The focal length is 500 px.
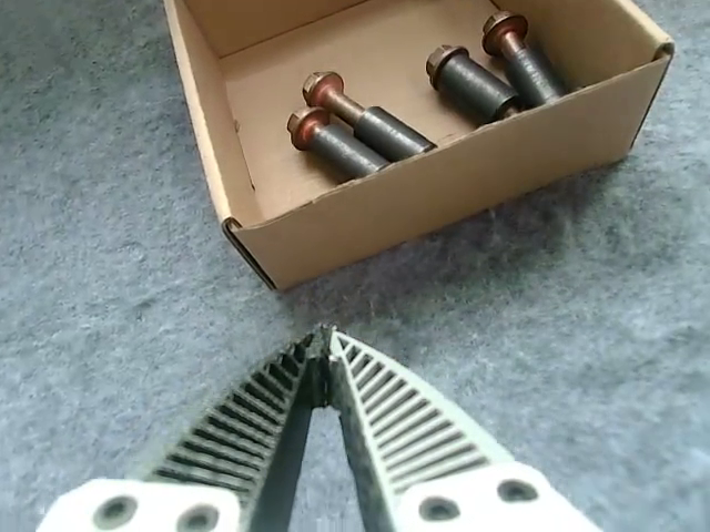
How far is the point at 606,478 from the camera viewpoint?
146 millimetres

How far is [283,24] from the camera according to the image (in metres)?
0.267

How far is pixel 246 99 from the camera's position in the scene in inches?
9.96

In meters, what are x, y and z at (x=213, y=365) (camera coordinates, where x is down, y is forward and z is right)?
(0.037, 0.190, -0.054)

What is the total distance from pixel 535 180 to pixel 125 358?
0.569 feet

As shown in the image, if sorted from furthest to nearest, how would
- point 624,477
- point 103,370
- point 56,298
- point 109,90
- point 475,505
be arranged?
point 109,90
point 56,298
point 103,370
point 624,477
point 475,505

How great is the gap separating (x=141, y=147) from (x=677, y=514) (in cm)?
26.5

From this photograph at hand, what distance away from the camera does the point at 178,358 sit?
0.194 meters

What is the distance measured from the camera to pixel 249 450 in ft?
0.292

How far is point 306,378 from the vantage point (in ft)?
0.377

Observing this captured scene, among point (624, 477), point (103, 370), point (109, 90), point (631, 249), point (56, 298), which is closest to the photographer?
point (624, 477)

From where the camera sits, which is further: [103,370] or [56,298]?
[56,298]

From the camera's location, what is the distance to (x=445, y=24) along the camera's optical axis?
25.1cm

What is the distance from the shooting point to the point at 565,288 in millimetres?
176

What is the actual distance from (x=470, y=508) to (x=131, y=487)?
5.0 cm

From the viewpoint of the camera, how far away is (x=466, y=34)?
0.245 meters

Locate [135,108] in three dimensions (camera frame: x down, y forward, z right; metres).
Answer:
(-0.086, 0.272, -0.119)

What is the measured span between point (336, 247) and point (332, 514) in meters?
0.089

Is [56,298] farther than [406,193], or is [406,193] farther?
[56,298]

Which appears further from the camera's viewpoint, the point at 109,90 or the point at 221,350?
the point at 109,90

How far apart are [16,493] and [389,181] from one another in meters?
0.175

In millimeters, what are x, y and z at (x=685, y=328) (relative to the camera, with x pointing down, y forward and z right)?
(20, 161, 106)
